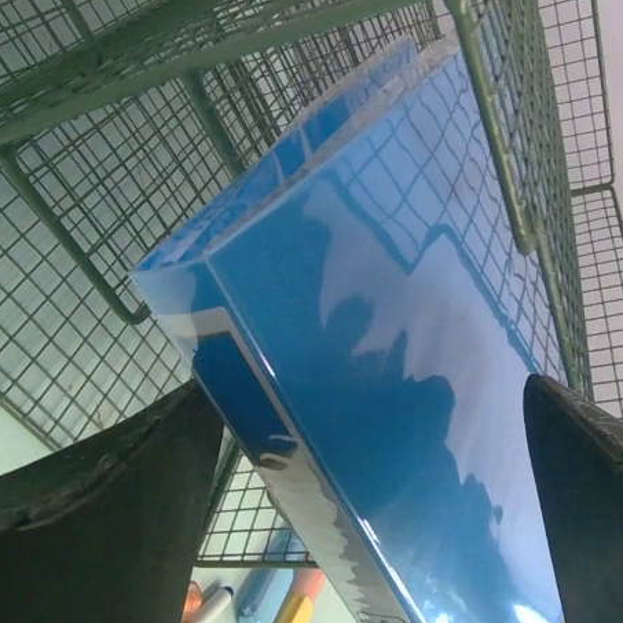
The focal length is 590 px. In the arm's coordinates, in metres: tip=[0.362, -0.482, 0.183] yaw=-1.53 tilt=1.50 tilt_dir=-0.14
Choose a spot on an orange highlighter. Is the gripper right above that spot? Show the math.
Orange highlighter: at (293, 618)
Where the gripper would land: (378, 388)
Error right in the picture ≈ 0.235 m (measured in the arm's xy plane; from this camera angle, the point appears left of the landing spot)
Error up in the picture ≈ -0.046 m
Picture right, in the arm's axes = (cos(yaw), sin(yaw)) = (cos(-1.53), sin(-1.53)) = (0.041, -0.999)
Picture up, in the arm's axes = (-sin(yaw), cos(yaw)) = (0.999, 0.041)
Move = error right × picture right + error up × picture up = 0.235 × (0.041, -0.999) + (-0.046) × (0.999, 0.041) = (-0.036, -0.237) m
Goal = tip + move = (0.362, -0.482) + (-0.036, -0.237) = (0.326, -0.719) m
Distance to move = √((-0.036)² + (-0.237)²) = 0.240 m
Lined up (within 0.02 m)? 0.240 ≥ 0.02, so no
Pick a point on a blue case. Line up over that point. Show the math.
Blue case: at (350, 308)
Where the gripper would land: (378, 388)
Error right in the picture ≈ -0.037 m
Error up in the picture ≈ 0.003 m
Picture right, in the arm's axes = (cos(yaw), sin(yaw)) = (cos(-1.53), sin(-1.53)) = (0.041, -0.999)
Picture up, in the arm's axes = (-sin(yaw), cos(yaw)) = (0.999, 0.041)
Move = error right × picture right + error up × picture up = -0.037 × (0.041, -0.999) + 0.003 × (0.999, 0.041) = (0.001, 0.037) m
Goal = tip + move = (0.362, -0.482) + (0.001, 0.037) = (0.363, -0.445) m
Distance to move = √(0.001² + 0.037²) = 0.037 m
Lined up to begin with (within 0.02 m)? 0.037 ≥ 0.02, so no
